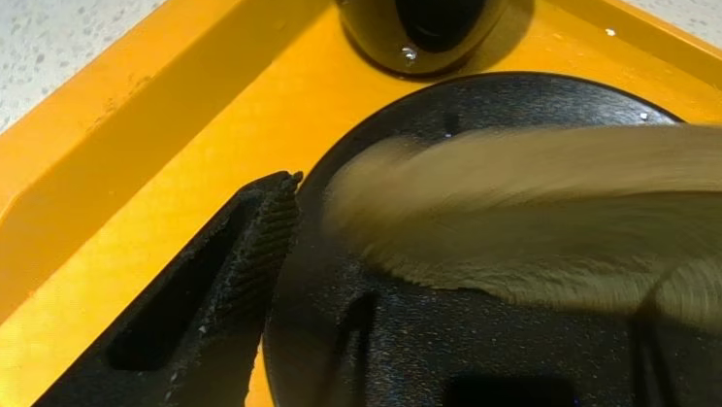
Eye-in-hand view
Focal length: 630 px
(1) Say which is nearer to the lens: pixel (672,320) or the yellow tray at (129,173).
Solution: Pixel (672,320) is closer.
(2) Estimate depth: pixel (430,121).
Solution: About 10.0 in.
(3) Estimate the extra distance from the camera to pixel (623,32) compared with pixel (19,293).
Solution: The gap is 1.8 in.
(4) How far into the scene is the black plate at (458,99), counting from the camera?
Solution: Approximately 10.1 in.
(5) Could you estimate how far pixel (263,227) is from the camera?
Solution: Its depth is about 4.5 in.
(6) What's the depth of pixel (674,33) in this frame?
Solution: 10.9 in, roughly.
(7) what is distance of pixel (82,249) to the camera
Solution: The camera is 10.1 in from pixel (82,249).
